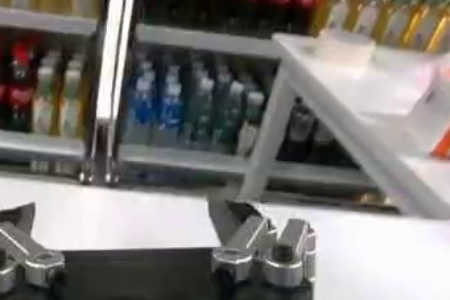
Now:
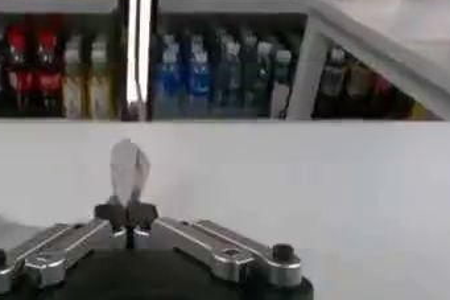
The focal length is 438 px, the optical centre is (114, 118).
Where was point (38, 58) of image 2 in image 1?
[12, 71]
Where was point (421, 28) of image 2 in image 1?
[380, 99]
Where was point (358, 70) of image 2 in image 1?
hidden
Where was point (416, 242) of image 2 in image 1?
out of view
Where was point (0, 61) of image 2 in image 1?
out of view
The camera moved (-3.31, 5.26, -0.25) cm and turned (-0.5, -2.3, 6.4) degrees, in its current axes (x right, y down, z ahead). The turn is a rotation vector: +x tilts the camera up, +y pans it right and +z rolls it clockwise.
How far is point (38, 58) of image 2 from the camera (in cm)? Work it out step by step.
Match in image 1: (12, 71)
Lens distortion: small
Without the rotation = (12, 71) rotated by (0.5, 2.3, -6.4) degrees = (25, 78)
Disparity in y = 78 − 58 = 20 px
Pixels from centre = 78 − 118 = -40 px
Depth = (focal length × move down − pixels from centre × move ahead) / disparity = (438 × 5.26 − (-40) × (-0.25)) / 20 = (2303.88 − 10) / 20 = 2293.88 / 20 = 114.7 cm
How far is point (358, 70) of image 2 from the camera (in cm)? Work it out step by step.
Match in image 1: hidden, so can't triangulate
Estimated depth ≈ 113.5 cm
